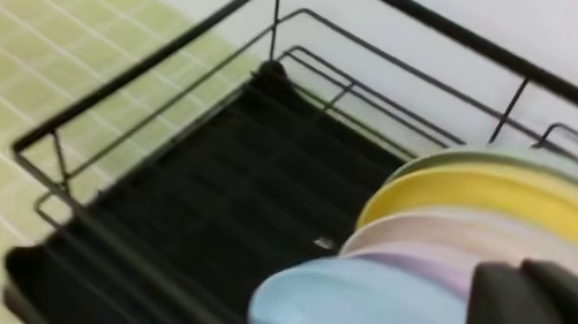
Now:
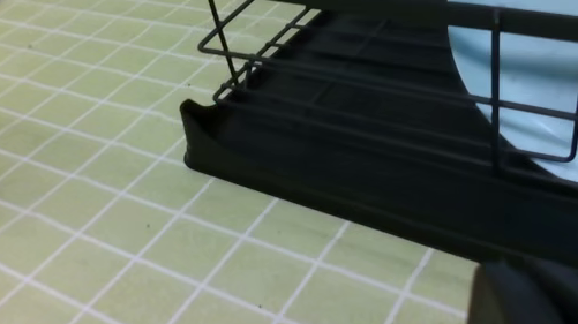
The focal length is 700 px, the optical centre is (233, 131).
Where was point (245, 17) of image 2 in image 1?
[120, 99]
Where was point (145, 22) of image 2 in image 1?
[20, 64]
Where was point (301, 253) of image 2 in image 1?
out of view
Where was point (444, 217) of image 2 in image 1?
out of view
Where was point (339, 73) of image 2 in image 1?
[181, 222]
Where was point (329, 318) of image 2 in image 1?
out of view
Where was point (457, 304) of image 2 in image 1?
out of view
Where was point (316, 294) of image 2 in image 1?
out of view
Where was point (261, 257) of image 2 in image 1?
out of view
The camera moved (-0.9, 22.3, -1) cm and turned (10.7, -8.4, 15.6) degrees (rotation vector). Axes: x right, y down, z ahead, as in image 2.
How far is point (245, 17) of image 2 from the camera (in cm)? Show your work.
Match in image 1: (120, 99)
Lens distortion: small
Corrected for the turn = (120, 99) rotated by (-10.7, 8.4, -15.6) degrees = (235, 246)
Parallax in y = 246 - 17 = 229 px
Pixels from centre = 246 - 131 = 115 px
Depth = (focal length * move down - pixels from centre * move ahead) / parallax = (700 * 22.3 - 115 * (-1)) / 229 = (15610 - (-115)) / 229 = 15725 / 229 = 68.7 cm
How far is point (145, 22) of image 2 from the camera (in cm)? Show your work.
Match in image 1: (20, 64)
Lens distortion: small
Corrected for the turn = (20, 64) rotated by (-10.7, 8.4, -15.6) degrees = (134, 238)
Parallax in y = 238 - 22 = 216 px
Pixels from centre = 238 - 131 = 107 px
Depth = (focal length * move down - pixels from centre * move ahead) / parallax = (700 * 22.3 - 107 * (-1)) / 216 = (15610 - (-107)) / 216 = 15717 / 216 = 72.8 cm
